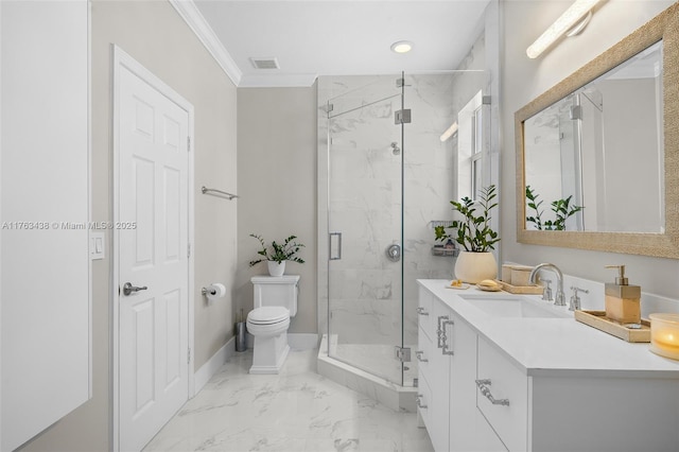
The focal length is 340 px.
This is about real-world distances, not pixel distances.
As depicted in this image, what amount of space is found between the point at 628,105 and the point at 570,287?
0.71 m

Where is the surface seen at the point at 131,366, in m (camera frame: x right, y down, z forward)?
(-1.04, 0.70, 1.70)

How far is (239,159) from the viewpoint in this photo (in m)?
3.34

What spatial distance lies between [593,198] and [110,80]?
2.11 m

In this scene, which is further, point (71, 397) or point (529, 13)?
point (529, 13)

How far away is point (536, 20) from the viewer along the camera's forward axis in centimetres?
173

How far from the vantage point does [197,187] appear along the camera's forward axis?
8.06ft

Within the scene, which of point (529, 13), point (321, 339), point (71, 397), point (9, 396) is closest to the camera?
point (9, 396)

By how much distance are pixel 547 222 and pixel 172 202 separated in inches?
82.1

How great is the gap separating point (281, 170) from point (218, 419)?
2145 millimetres

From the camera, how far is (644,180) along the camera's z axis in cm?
106

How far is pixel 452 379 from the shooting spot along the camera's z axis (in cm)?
130

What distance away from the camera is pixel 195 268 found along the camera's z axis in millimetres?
2414

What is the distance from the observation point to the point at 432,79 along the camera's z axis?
2.39m

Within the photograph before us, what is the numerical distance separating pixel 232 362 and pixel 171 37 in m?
2.50

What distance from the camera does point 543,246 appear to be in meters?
1.66

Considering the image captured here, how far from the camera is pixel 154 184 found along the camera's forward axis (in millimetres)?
1902

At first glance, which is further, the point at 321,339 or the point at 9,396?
the point at 321,339

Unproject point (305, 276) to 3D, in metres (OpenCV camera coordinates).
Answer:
(-0.34, 0.49, 3.31)

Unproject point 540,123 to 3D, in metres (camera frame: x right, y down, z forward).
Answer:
(0.99, -0.50, 1.67)

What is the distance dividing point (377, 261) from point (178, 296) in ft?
4.56

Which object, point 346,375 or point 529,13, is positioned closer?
point 529,13

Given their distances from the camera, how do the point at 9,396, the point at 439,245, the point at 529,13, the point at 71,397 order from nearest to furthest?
the point at 9,396 < the point at 71,397 < the point at 529,13 < the point at 439,245
